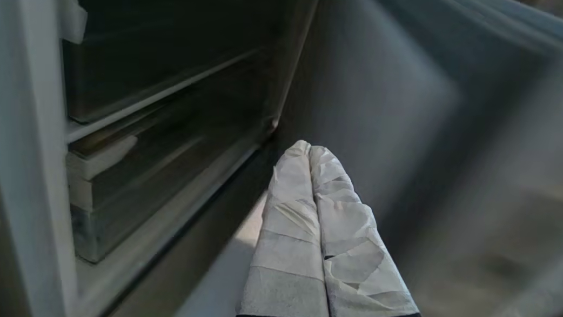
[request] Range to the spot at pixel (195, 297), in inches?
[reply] The camera sees the spot at pixel (195, 297) at a depth of 17 inches.
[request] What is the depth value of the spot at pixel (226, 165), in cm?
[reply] From the lens, the spot at pixel (226, 165) is about 58 centimeters away.
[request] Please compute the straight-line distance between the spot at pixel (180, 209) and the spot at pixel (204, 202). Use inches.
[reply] A straight line from the spot at pixel (180, 209) to the spot at pixel (204, 202) would be 2 inches long.
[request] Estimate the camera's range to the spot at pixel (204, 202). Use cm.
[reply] The distance between the lens and the spot at pixel (204, 202) is 53 centimeters.
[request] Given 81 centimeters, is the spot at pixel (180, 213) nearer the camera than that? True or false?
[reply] true
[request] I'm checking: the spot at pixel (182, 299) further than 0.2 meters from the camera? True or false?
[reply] true
